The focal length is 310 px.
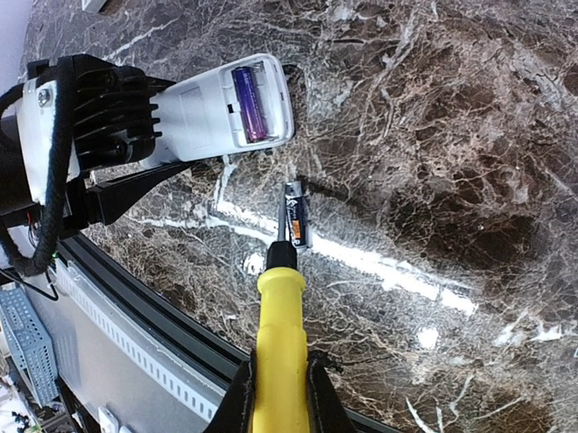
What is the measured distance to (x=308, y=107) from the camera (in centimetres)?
16.9

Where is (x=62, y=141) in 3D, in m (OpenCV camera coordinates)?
(-0.060, -0.021, 0.070)

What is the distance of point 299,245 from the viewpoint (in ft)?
0.589

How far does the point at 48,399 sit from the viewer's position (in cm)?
56.3

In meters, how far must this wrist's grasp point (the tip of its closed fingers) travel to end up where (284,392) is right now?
0.020

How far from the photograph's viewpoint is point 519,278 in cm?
12.7

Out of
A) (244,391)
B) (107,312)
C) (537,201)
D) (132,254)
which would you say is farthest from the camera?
(107,312)

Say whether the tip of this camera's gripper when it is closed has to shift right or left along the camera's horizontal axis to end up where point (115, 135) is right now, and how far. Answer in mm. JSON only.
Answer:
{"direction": "left", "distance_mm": 55}

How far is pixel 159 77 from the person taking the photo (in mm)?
223

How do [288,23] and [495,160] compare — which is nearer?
[495,160]

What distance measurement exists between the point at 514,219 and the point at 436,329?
0.075 metres

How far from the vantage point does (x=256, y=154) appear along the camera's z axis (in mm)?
191

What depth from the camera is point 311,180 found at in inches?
6.96

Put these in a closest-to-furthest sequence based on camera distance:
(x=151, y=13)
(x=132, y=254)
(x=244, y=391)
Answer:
(x=244, y=391), (x=151, y=13), (x=132, y=254)

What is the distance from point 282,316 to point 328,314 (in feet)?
0.306

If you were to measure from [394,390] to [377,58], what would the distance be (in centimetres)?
20.1

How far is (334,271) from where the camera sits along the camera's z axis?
179 mm

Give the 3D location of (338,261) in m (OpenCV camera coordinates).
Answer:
(0.033, 0.026, 0.177)

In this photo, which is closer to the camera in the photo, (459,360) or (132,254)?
(459,360)

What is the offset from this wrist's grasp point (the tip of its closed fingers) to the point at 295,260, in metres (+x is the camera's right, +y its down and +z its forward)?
(0.006, -0.034, 0.033)

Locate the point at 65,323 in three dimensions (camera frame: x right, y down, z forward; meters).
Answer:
(-0.381, 0.188, 0.435)

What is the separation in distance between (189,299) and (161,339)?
0.259ft

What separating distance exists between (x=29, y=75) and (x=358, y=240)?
0.205 m

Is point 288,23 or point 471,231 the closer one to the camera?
point 471,231

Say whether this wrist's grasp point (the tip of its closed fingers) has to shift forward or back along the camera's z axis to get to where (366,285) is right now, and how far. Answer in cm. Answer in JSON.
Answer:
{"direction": "forward", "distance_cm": 7.7}

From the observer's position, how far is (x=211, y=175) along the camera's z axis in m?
0.211

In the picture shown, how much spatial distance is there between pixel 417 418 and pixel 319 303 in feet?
0.359
